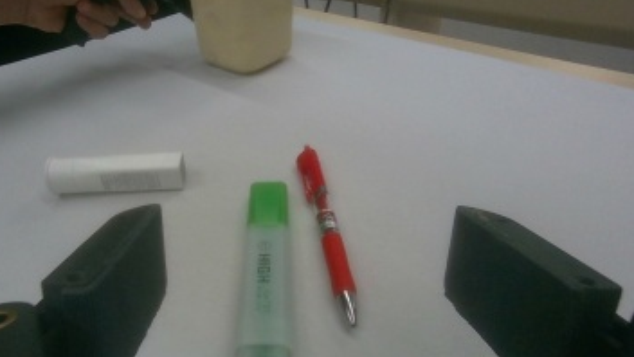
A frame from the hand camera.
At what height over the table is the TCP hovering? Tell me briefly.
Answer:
The tips are 8.8 cm up.
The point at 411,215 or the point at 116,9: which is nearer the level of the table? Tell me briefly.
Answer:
It's the point at 411,215.
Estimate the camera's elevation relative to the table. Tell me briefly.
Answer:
The camera is at 16.7 cm.
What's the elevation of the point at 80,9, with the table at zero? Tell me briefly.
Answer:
Its height is 7.3 cm.
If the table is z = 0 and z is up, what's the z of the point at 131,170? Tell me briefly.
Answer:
Its height is 1.7 cm.
